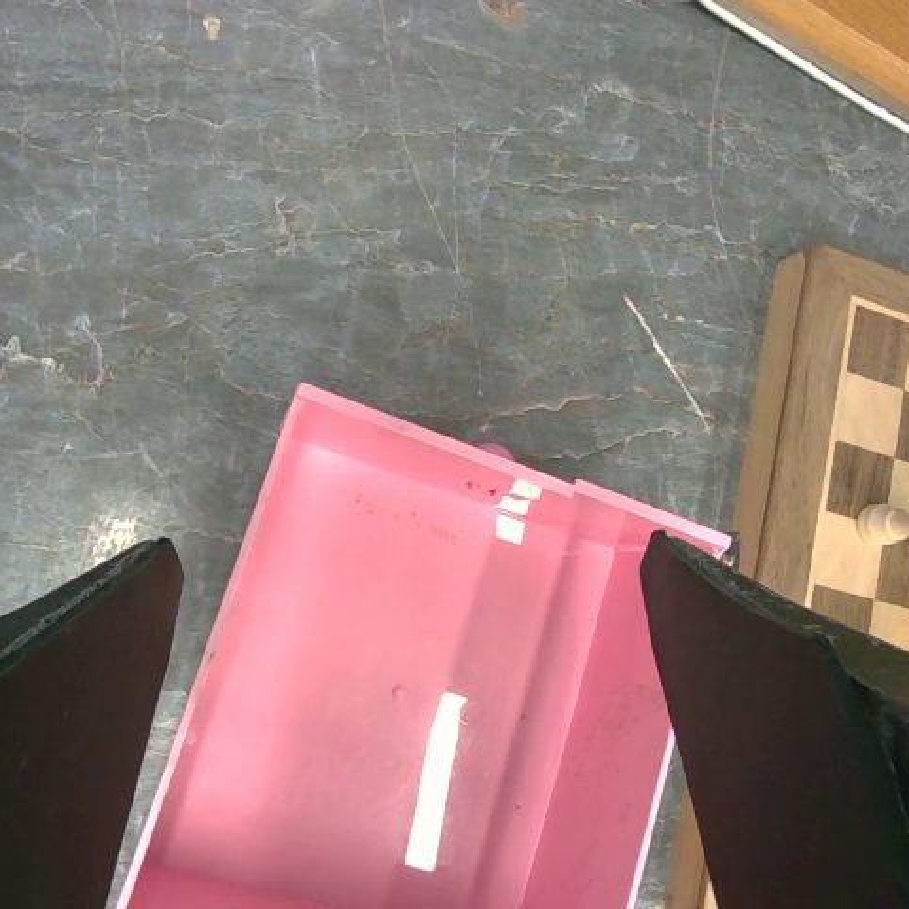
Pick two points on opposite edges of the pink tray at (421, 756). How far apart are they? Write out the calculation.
Real size ≈ 16.0 cm
Edge pixels: (209, 643), (658, 793)
Size in the image = sqrt((658 - 209)^2 + (793 - 643)^2) = 473 px
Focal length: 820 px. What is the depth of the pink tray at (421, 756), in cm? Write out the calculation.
Distance from the camera = focal length * real size / size in the image = 820 * 16.0 / 473 = 27.7 cm
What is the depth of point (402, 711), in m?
0.306
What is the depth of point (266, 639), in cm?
29.7
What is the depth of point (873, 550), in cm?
34.0
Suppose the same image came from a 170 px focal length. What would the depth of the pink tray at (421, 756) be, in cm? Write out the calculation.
Distance from the camera = focal length * real size / size in the image = 170 * 16.0 / 473 = 5.8 cm
